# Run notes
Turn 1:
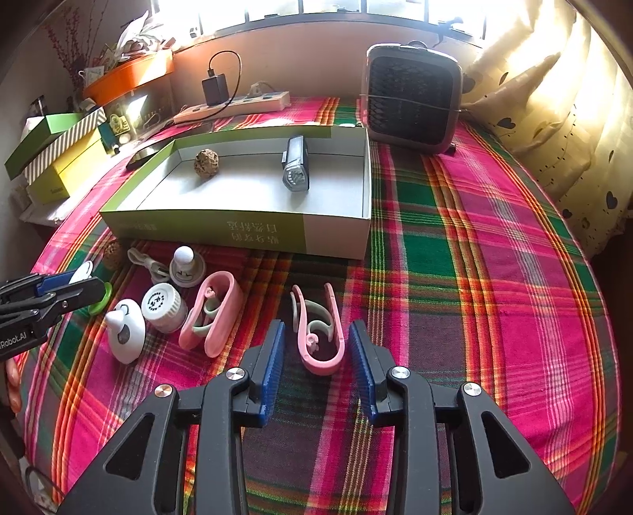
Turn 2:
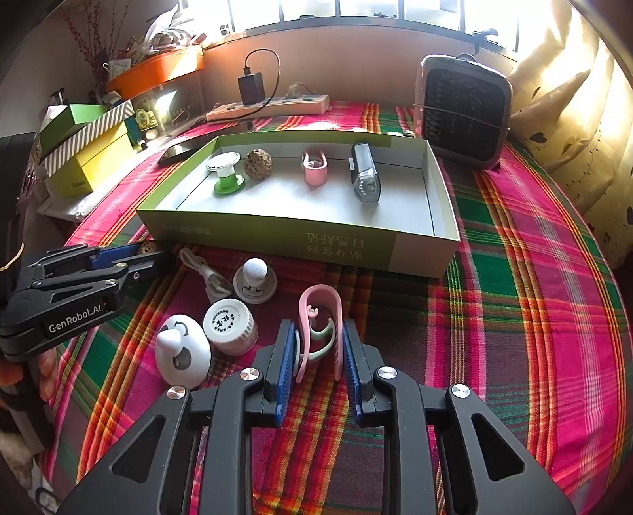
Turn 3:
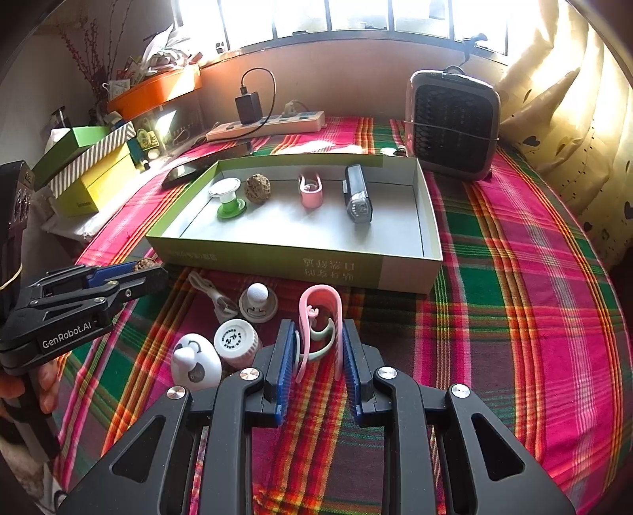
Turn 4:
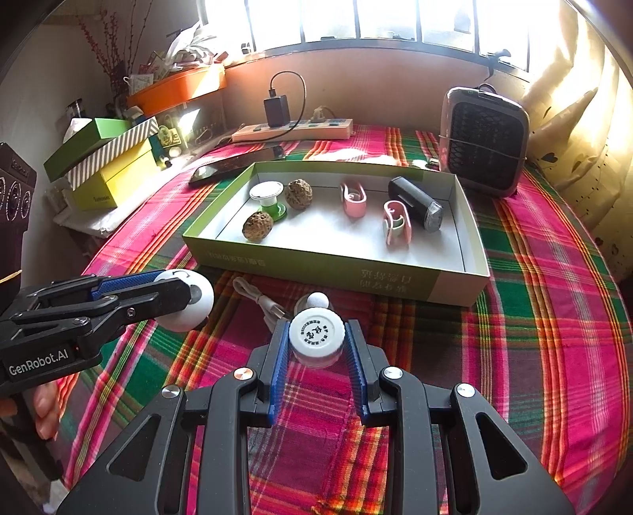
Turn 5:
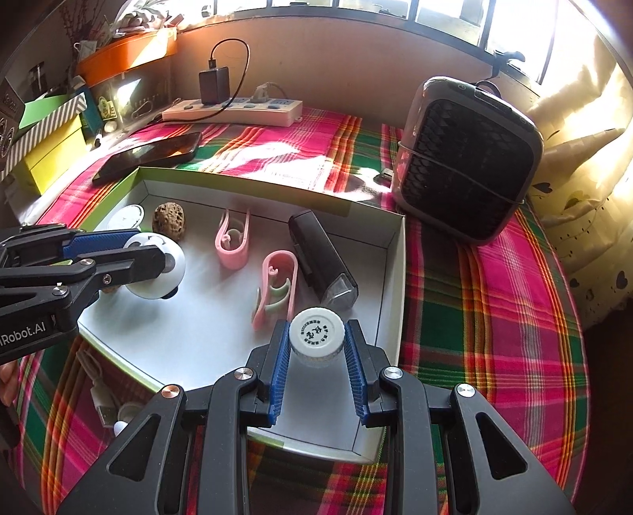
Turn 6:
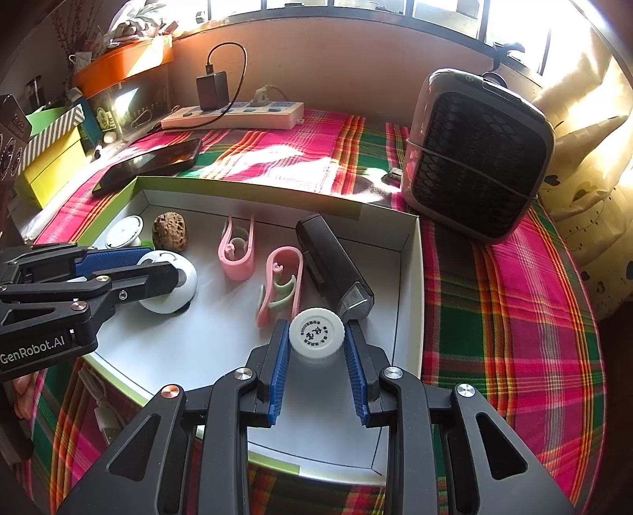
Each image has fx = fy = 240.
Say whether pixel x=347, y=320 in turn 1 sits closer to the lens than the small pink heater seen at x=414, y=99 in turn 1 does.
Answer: yes
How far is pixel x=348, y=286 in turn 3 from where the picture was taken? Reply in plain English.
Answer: From where the picture was taken, pixel x=348, y=286 in turn 3 is about 171 mm away.
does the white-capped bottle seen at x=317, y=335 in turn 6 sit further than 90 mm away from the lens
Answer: yes
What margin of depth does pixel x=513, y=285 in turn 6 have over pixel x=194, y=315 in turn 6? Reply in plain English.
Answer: Behind pixel x=194, y=315 in turn 6, at a greater camera distance, sits pixel x=513, y=285 in turn 6, by 25 mm.
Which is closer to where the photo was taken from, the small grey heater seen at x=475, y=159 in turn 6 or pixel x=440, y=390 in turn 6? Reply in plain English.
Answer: In the comparison between the small grey heater seen at x=475, y=159 in turn 6 and pixel x=440, y=390 in turn 6, the closer to the camera is pixel x=440, y=390 in turn 6.
